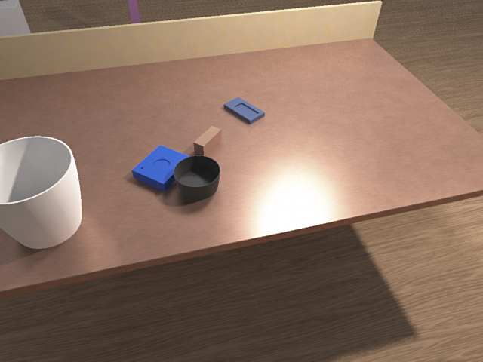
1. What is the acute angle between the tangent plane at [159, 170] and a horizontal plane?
7°
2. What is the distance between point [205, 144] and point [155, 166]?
177 mm
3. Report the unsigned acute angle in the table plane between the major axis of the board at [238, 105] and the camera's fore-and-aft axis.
44°
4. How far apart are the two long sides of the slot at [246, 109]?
38 mm
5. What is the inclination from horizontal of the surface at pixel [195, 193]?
82°
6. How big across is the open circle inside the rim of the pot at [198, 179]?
135 mm
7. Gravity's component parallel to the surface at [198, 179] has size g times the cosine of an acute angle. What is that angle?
90°
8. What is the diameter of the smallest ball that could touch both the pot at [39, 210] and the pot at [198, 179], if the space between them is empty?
258 mm
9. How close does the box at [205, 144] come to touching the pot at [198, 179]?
69 mm
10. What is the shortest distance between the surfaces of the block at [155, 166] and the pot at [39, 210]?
175 mm
